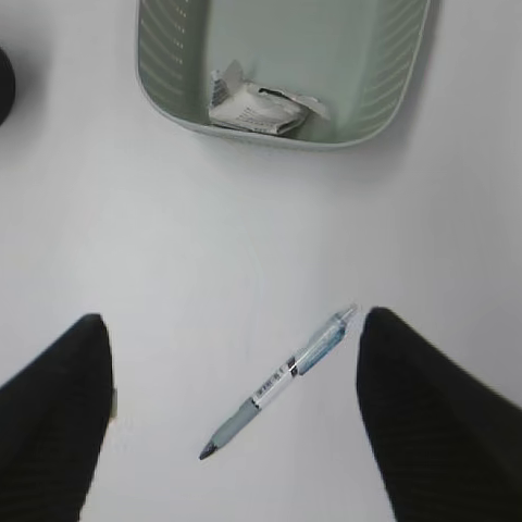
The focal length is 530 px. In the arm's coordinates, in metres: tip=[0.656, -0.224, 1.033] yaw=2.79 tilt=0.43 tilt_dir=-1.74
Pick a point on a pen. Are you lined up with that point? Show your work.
Pen: pixel (332, 332)
Spot straight below the gripper: (259, 276)
Offset right in the image ≈ 0.049 m
Offset up in the image ≈ -0.038 m
Image right, in the arm's axes = (cos(yaw), sin(yaw)) = (cos(2.79), sin(2.79)) = (-0.939, 0.344)
Image up, in the arm's axes = (-sin(yaw), cos(yaw)) = (-0.344, -0.939)
Move = offset right * image right + offset up * image up = 0.049 * (-0.939, 0.344) + (-0.038) * (-0.344, -0.939) = (-0.033, 0.053) m
Goal = tip + move = (0.656, -0.224) + (-0.033, 0.053) = (0.623, -0.171) m
Distance to move = sqrt((-0.033)^2 + 0.053^2) = 0.062 m
Lined up (within 0.02 m)? 0.062 >= 0.02, so no
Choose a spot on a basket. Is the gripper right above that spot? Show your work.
Basket: pixel (346, 53)
Spot straight below the gripper: (259, 276)
Offset right in the image ≈ 0.060 m
Offset up in the image ≈ 0.151 m
Image right, in the arm's axes = (cos(yaw), sin(yaw)) = (cos(2.79), sin(2.79)) = (-0.939, 0.344)
Image up, in the arm's axes = (-sin(yaw), cos(yaw)) = (-0.344, -0.939)
Move = offset right * image right + offset up * image up = 0.060 * (-0.939, 0.344) + 0.151 * (-0.344, -0.939) = (-0.108, -0.121) m
Goal = tip + move = (0.656, -0.224) + (-0.108, -0.121) = (0.548, -0.345) m
Distance to move = sqrt((-0.108)^2 + (-0.121)^2) = 0.162 m
Lined up (within 0.02 m)? 0.162 >= 0.02, so no
